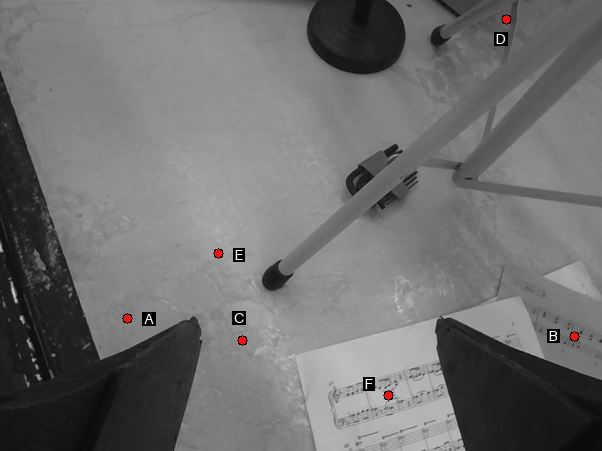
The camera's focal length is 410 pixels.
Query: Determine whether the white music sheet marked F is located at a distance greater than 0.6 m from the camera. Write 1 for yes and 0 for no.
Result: 0
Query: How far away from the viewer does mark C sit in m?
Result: 0.333 m
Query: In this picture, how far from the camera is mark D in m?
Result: 0.491 m
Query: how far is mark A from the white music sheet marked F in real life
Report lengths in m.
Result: 0.219 m
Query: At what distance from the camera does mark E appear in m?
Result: 0.357 m
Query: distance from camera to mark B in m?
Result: 0.351 m
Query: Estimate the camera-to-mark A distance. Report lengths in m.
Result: 0.333 m
